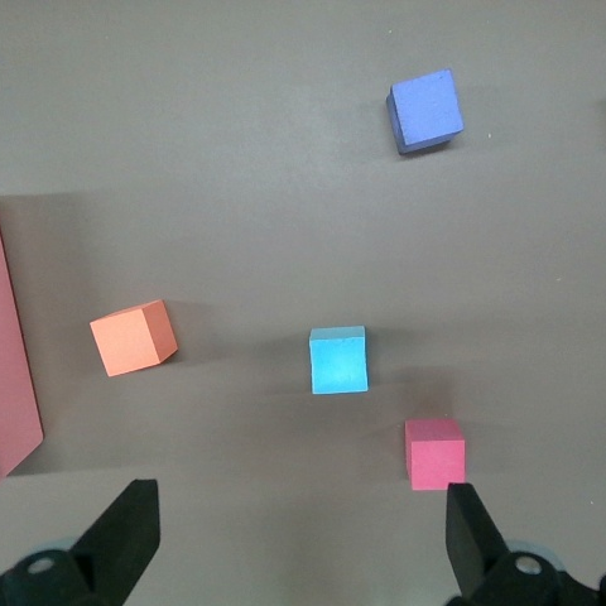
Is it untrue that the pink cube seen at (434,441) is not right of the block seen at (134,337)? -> Yes
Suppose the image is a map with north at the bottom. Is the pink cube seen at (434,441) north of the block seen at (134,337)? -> Yes
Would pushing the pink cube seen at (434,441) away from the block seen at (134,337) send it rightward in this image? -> Yes
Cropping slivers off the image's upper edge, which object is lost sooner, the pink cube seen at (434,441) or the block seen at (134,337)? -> The block
